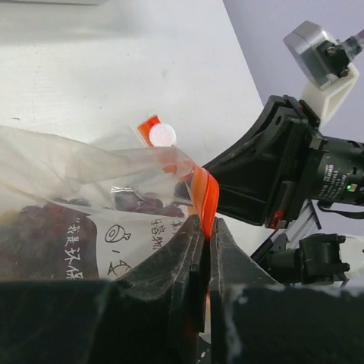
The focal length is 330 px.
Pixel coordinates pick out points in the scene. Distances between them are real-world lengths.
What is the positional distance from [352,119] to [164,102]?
460 mm

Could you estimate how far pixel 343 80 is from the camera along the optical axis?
22.4 centimetres

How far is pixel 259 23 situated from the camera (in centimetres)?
76.9

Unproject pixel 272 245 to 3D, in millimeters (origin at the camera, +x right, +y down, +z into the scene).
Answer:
(180, 126, 634)

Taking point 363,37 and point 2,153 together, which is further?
point 2,153

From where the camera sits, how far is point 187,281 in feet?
0.258

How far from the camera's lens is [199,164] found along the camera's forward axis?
55.2 cm

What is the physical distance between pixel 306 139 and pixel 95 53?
33.3cm

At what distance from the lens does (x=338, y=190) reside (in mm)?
257

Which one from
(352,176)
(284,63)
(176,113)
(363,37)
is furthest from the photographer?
(284,63)

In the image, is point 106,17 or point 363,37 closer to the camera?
point 363,37

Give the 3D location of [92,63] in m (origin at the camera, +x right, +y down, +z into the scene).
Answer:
(-0.116, -0.153, 0.445)

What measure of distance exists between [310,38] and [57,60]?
30.7 cm

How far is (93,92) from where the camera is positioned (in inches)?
17.13

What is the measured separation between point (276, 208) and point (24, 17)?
352 mm

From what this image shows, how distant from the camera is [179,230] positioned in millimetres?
122

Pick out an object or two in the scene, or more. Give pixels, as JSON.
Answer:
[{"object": "zipper", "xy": [203, 193]}]

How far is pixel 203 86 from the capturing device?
62.7 centimetres
